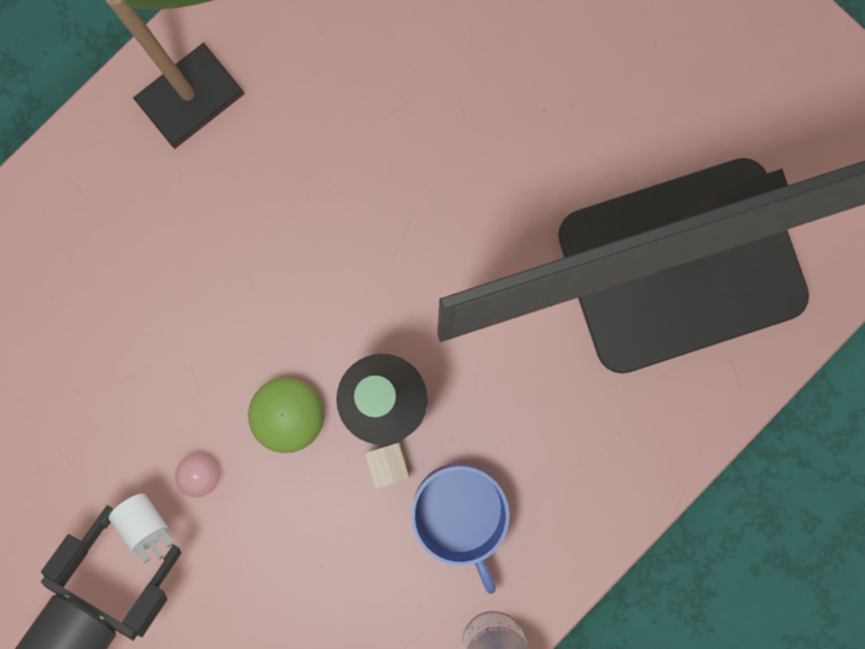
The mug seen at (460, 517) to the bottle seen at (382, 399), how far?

12.7 in.

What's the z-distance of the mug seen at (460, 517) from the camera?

44.4 in.

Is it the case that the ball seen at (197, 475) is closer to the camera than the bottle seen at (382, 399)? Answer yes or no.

No.

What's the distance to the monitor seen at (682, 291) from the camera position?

44.9 in.

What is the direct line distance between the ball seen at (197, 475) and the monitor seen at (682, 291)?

19.9 in.

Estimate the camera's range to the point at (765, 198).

29.2 in.

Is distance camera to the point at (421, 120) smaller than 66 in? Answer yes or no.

Yes.

